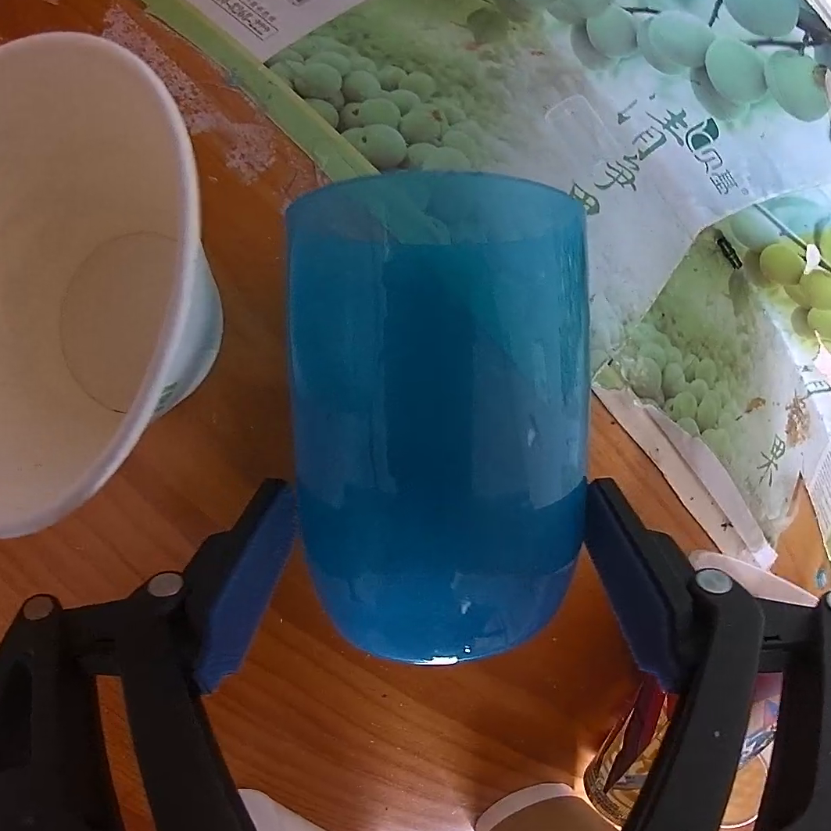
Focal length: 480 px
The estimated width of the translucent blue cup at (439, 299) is 61 mm.
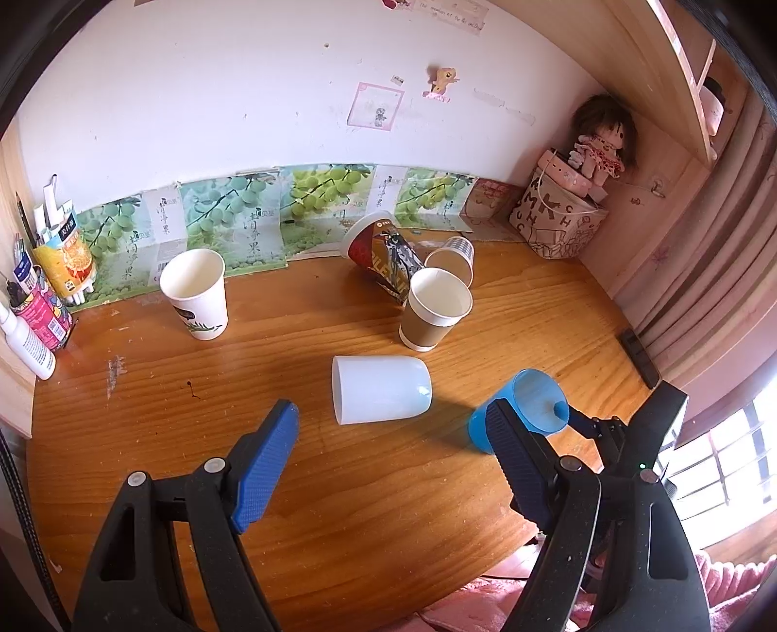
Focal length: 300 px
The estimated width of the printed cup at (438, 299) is 60 mm.
